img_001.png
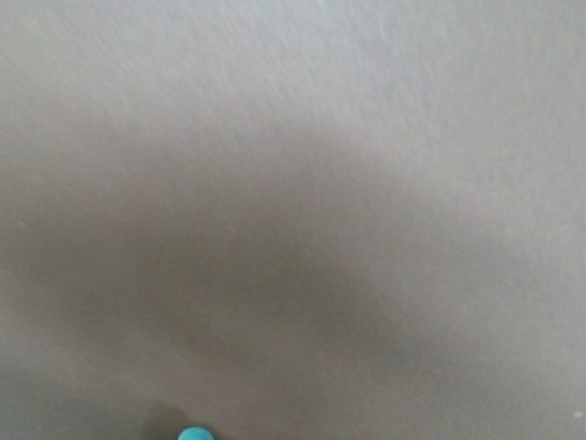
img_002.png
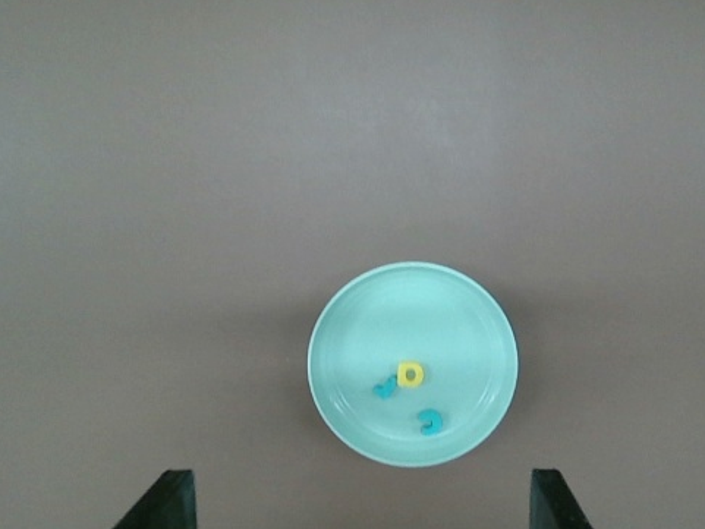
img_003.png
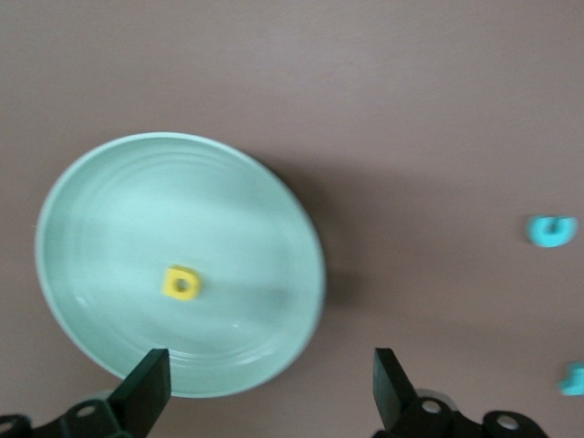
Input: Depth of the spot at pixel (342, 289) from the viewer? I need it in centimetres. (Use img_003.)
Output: 26.6cm
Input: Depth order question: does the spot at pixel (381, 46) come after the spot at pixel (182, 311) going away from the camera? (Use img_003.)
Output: no
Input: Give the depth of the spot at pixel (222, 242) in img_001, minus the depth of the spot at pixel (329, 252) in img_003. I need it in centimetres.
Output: -11.0cm
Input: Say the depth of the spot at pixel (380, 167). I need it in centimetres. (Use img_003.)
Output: 23.8cm
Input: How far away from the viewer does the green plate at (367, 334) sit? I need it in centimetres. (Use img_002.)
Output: 55.2cm
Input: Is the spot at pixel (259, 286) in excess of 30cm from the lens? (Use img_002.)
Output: yes
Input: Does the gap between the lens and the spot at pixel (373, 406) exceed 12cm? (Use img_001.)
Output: yes
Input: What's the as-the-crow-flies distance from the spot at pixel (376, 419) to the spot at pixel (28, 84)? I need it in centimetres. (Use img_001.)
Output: 11.5cm
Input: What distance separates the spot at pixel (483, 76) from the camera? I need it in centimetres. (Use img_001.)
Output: 14.6cm
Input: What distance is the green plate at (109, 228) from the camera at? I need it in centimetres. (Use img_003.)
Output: 25.5cm
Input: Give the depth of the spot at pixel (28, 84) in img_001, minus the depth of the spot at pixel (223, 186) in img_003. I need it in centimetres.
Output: -10.5cm
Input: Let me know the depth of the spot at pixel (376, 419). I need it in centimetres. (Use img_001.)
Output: 16.1cm
